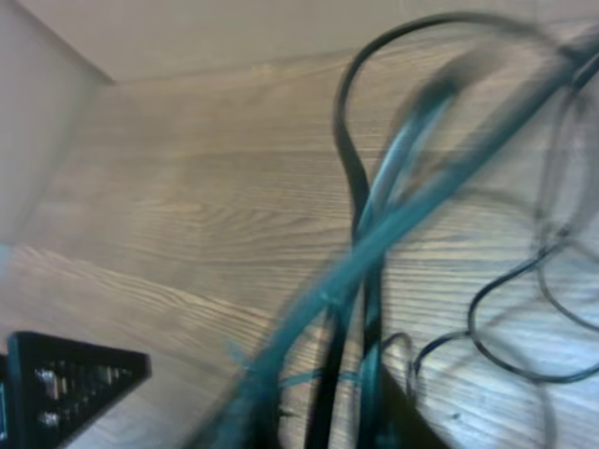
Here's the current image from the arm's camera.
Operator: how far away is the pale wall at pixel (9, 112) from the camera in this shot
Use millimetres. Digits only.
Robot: 809
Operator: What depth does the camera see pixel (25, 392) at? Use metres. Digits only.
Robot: 0.201
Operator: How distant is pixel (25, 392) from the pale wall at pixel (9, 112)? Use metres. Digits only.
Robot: 0.797
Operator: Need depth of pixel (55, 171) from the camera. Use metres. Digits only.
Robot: 0.865
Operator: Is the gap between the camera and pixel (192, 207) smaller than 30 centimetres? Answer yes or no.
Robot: no
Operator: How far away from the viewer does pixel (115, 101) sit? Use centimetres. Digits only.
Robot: 85.9
